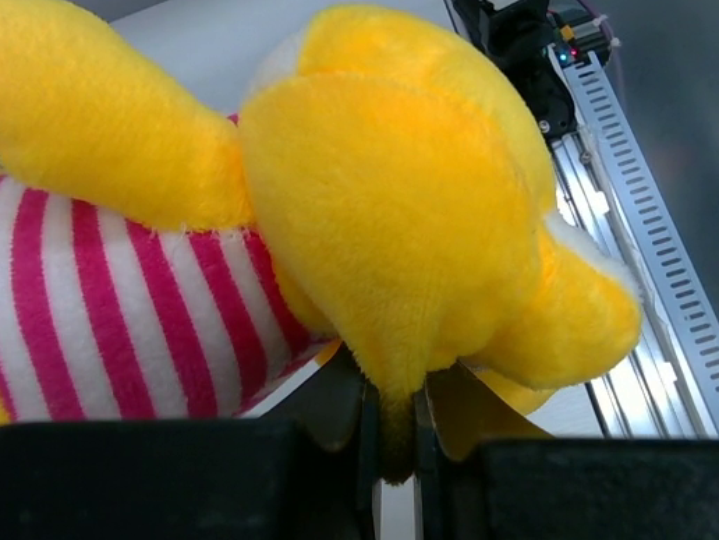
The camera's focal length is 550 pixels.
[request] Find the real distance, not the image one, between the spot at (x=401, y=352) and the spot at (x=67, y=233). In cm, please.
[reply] 6.5 cm.
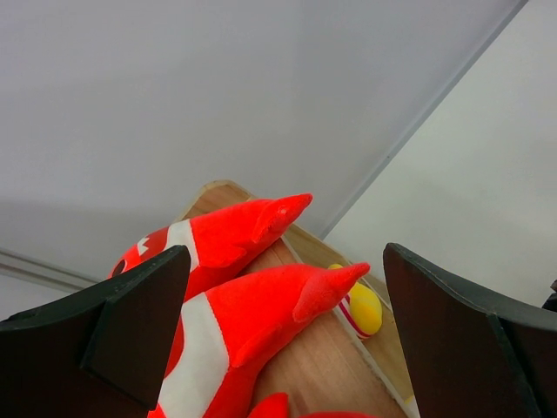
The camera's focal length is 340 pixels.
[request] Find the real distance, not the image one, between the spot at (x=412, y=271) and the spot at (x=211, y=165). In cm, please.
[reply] 61.1 cm.
